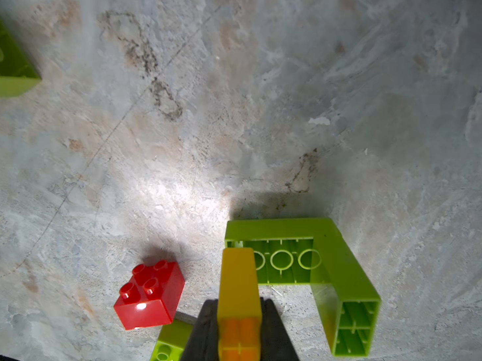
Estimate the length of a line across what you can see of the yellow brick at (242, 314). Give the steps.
Physical span ≈ 1.5 cm
Opposite edges: (217, 314), (261, 314)
Span in the image = 261 - 217 = 44 px
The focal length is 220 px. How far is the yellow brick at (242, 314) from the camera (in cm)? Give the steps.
Depth = focal length * physical span / span in the image = 220 * 1.5 / 44 = 7.5 cm
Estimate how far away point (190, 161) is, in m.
0.132
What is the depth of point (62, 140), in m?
0.129
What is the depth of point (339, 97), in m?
0.119
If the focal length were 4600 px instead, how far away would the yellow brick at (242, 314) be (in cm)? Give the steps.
Depth = focal length * physical span / span in the image = 4600 * 1.5 / 44 = 156.8 cm
